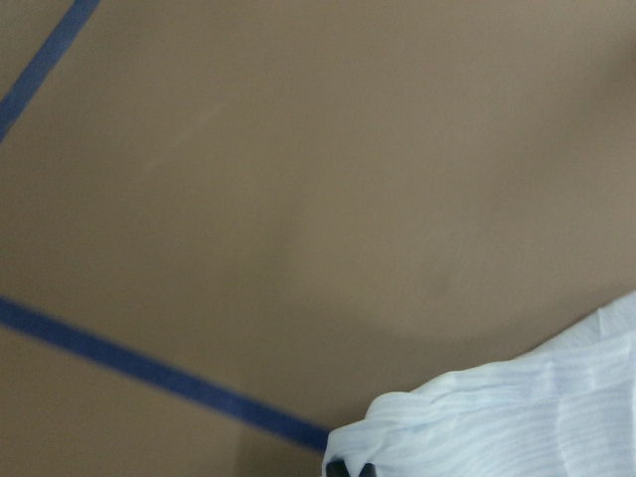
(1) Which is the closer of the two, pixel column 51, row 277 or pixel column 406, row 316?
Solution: pixel column 51, row 277
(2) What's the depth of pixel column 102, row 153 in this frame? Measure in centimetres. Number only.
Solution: 21.0
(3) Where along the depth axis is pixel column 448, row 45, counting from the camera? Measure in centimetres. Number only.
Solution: 28.2
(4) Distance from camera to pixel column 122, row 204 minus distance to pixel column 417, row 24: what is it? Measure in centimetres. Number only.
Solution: -7.3
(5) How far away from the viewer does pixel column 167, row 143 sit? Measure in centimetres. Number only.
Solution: 21.9
